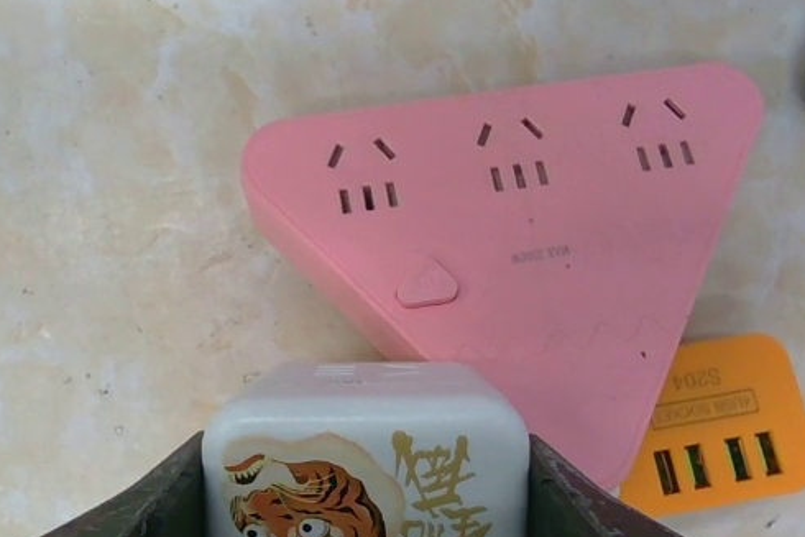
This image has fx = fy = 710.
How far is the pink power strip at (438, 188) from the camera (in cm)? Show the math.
True span ≈ 12.2 cm
Endpoints: (271, 124), (697, 288)
Apparent span = sqrt((697 - 271)^2 + (288 - 124)^2) = 456 px
Distance from the camera = focal length * true span / apparent span = 710 * 12.2 / 456 = 19.0 cm
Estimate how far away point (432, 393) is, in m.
0.124
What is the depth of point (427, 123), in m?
0.195
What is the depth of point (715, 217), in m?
0.189
